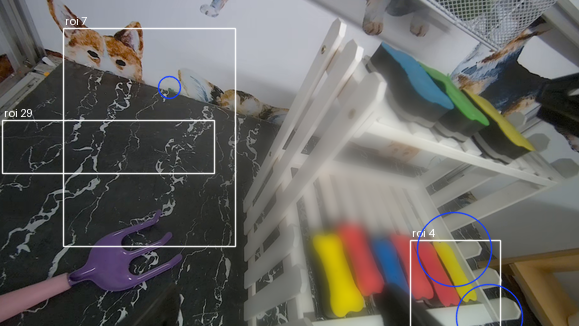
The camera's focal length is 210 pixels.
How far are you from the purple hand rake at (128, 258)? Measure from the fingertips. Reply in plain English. Estimated at 26.5cm.
